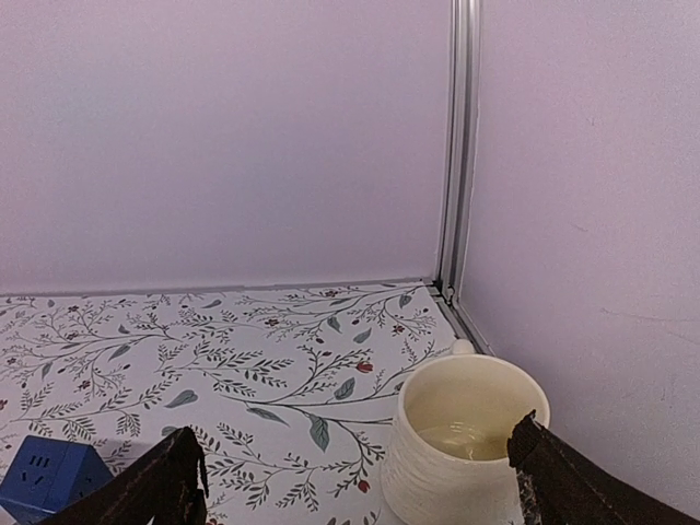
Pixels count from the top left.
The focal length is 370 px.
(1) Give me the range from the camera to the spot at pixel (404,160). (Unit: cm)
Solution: Looks like 46.8 centimeters.
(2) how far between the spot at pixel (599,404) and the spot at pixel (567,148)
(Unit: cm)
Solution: Just about 21.3 centimeters.
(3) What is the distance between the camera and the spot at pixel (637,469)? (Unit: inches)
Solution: About 7.2 inches from the camera.
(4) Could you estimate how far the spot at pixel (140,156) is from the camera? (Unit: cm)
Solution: The depth is 41.7 centimeters.
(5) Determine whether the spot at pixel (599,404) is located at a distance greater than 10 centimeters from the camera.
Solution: Yes.
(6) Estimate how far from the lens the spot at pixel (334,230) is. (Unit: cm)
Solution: That's 49.5 centimeters.
